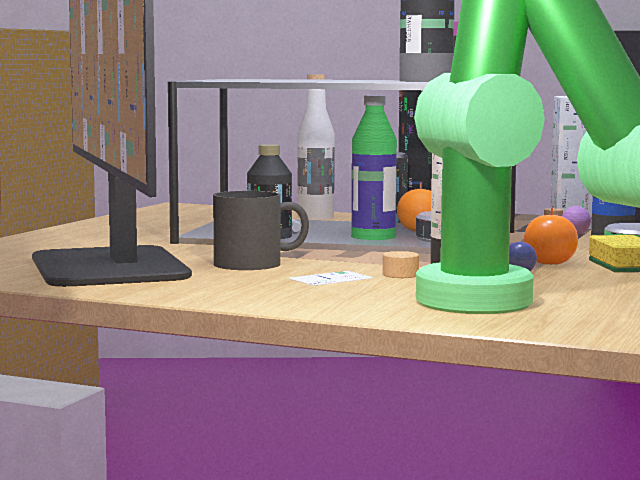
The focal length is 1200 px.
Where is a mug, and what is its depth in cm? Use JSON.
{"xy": [251, 229], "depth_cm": 146.2}
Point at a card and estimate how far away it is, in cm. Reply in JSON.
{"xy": [330, 278], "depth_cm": 141.3}
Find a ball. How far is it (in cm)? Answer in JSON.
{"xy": [522, 255], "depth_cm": 142.4}
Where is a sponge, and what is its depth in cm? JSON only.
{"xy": [616, 252], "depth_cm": 145.9}
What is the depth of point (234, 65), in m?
4.429
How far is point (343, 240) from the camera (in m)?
1.655
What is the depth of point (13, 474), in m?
2.927
